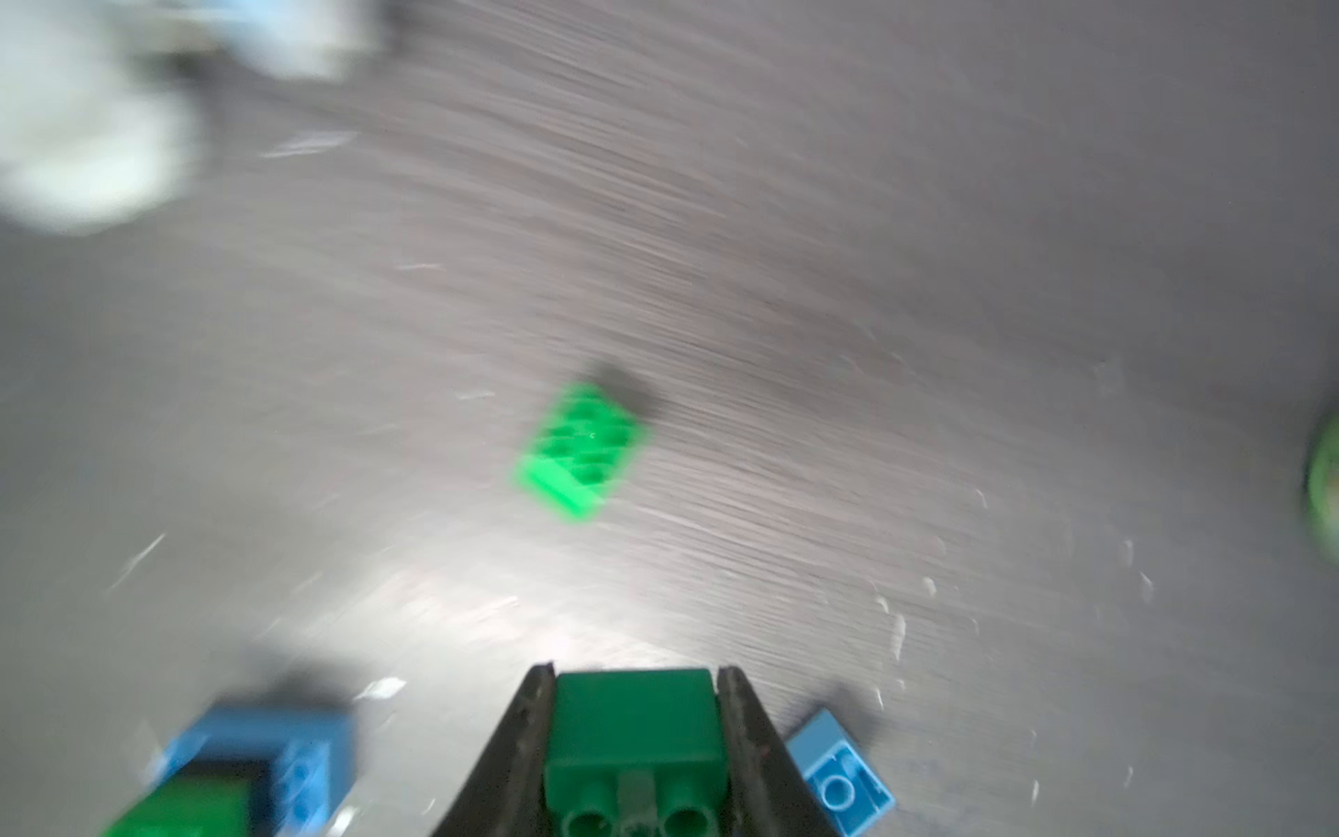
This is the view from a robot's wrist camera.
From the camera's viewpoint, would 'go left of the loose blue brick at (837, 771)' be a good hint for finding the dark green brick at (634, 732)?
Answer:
Yes
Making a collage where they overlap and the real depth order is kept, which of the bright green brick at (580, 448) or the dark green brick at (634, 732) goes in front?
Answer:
The dark green brick
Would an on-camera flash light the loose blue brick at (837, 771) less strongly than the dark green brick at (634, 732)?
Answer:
Yes
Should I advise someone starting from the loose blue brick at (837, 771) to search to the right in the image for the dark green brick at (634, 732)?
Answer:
No
